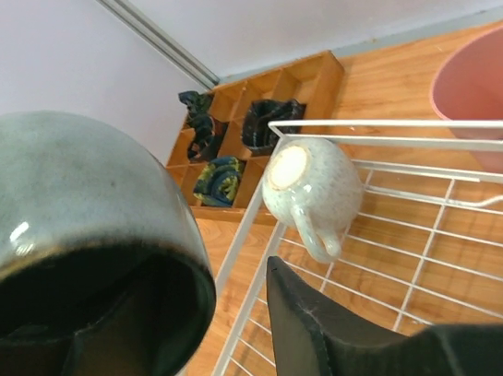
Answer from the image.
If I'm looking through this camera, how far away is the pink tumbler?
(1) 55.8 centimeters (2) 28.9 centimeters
(2) 28.9 centimeters
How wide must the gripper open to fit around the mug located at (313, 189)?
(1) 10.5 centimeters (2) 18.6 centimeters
(1) 10.5 centimeters
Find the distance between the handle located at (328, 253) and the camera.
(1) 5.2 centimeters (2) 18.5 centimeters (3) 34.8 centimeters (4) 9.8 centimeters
(3) 34.8 centimeters
